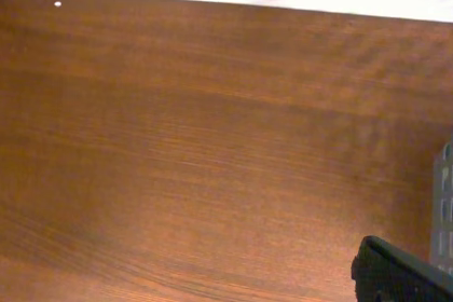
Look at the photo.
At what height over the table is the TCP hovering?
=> 37.6 centimetres
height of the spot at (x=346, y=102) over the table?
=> 0.0 centimetres
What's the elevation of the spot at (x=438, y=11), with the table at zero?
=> 2.5 centimetres
